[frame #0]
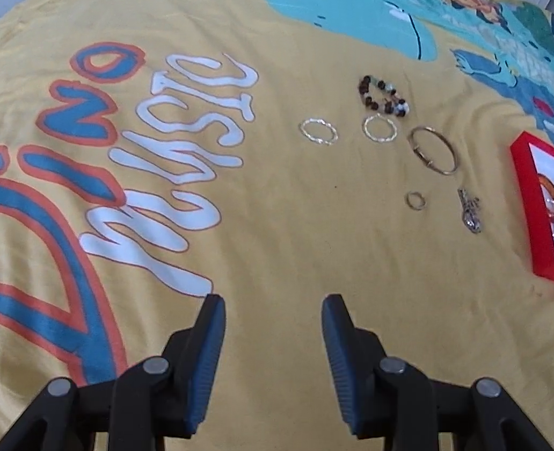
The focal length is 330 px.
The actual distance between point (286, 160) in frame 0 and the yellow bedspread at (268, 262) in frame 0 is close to 11 centimeters.
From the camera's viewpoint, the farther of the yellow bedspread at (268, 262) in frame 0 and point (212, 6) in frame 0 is point (212, 6) in frame 0.
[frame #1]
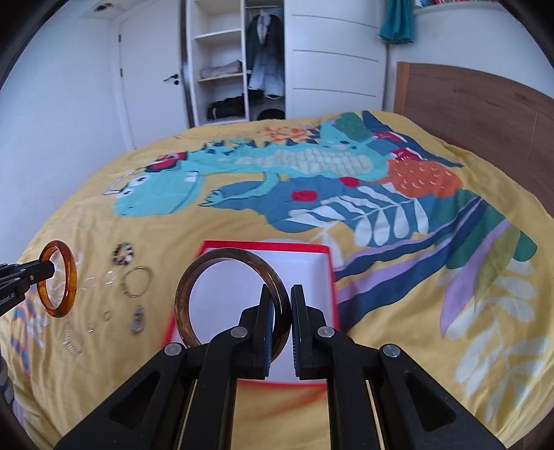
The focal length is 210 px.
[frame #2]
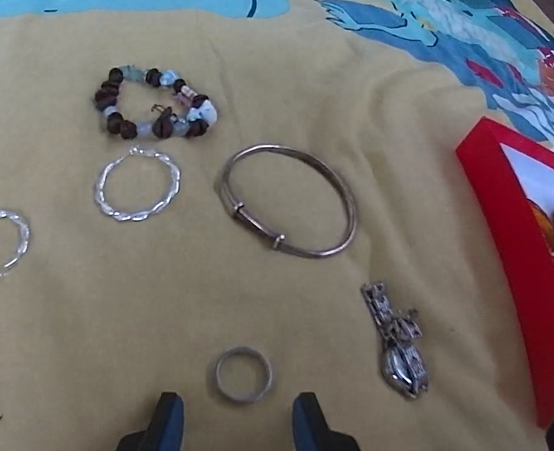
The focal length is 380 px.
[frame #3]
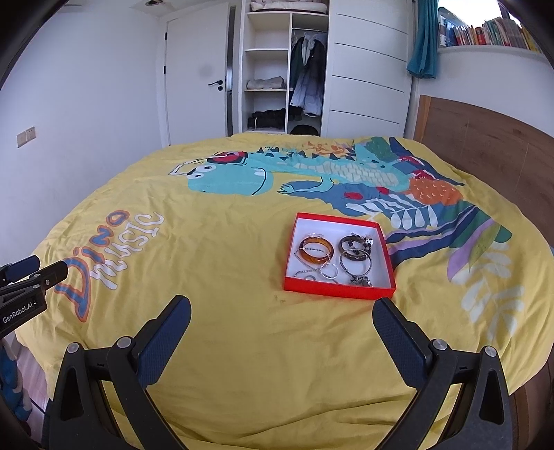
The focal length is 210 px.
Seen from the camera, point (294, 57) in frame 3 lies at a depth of 128 centimeters.
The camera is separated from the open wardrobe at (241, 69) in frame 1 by 119 centimeters.
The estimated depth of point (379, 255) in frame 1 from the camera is 34 centimeters.
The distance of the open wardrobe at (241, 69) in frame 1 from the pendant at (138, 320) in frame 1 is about 164 centimeters.
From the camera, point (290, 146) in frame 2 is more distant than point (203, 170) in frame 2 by 3 centimeters.
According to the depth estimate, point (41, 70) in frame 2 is 19 centimeters from the camera.
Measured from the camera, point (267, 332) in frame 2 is 14 centimeters away.
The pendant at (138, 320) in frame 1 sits 27 centimeters from the camera.
